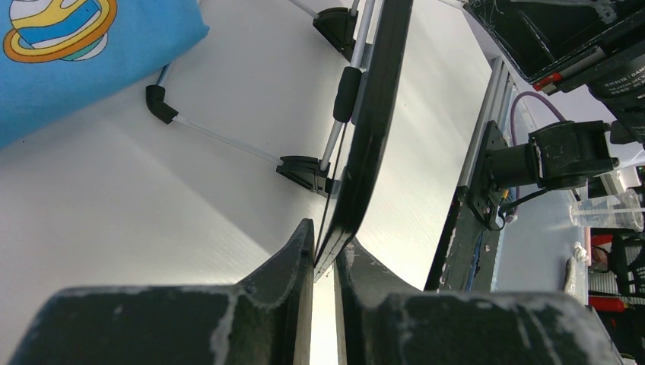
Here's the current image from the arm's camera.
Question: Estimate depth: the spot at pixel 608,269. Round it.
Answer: 119 inches.

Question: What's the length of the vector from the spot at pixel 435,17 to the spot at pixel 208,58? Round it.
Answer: 16 inches.

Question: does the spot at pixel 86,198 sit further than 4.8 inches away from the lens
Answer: Yep.

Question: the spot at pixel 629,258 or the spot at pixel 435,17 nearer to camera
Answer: The spot at pixel 435,17.

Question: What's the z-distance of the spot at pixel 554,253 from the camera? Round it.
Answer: 27 inches.

